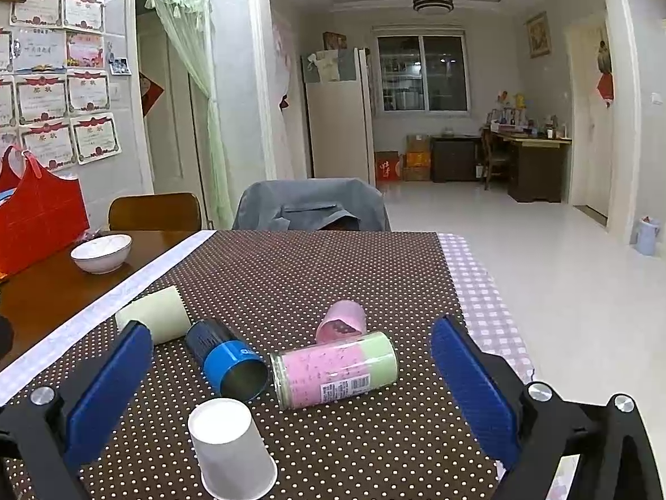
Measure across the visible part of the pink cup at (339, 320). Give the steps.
Actual size: about 6.2 cm
Edges: (318, 325), (365, 315)
Size in pixels = sqrt((365 - 318)^2 + (325 - 315)^2) = 48 px
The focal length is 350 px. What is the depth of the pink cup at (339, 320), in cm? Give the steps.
Depth = focal length * actual size / size in pixels = 350 * 6.2 / 48 = 45.2 cm
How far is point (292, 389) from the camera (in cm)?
32.3
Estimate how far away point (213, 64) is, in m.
2.39
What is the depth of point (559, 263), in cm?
189.4
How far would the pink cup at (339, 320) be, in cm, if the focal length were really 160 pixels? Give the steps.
Depth = focal length * actual size / size in pixels = 160 * 6.2 / 48 = 20.7 cm
